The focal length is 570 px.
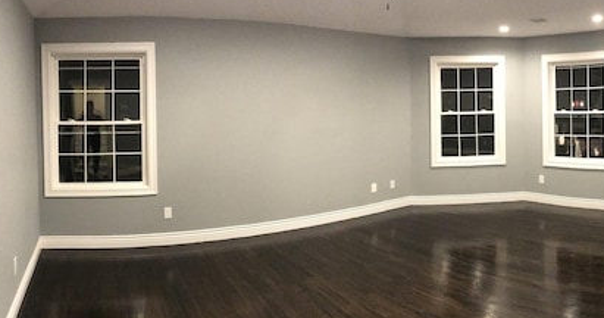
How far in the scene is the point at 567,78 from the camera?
7747mm

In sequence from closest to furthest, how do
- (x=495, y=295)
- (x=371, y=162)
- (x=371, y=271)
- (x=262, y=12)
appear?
(x=495, y=295), (x=371, y=271), (x=262, y=12), (x=371, y=162)

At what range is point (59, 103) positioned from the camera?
6.09 meters

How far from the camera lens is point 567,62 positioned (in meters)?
7.65

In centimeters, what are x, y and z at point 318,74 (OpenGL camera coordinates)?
(20, 101, -688)

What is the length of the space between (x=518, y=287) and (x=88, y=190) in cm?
429

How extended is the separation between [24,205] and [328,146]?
337 cm

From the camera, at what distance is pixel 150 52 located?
601cm

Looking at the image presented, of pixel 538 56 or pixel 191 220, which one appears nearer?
pixel 191 220

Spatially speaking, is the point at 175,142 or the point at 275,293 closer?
the point at 275,293

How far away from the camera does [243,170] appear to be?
6.37m

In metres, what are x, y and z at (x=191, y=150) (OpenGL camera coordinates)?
(-1.15, 0.08, -6.16)

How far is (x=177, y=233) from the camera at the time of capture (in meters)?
6.13

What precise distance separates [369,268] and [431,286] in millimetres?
737

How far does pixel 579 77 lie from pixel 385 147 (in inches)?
115

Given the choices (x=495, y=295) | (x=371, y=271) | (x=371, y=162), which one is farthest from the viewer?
(x=371, y=162)

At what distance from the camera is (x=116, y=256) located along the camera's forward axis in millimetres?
5671

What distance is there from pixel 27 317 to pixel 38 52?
293cm

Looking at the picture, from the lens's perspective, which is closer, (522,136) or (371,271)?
(371,271)

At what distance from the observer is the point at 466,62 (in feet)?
26.3

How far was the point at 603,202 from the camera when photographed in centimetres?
724

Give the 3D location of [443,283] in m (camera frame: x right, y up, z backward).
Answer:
(1.11, -0.98, -4.36)

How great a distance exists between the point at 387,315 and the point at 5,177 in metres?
2.67
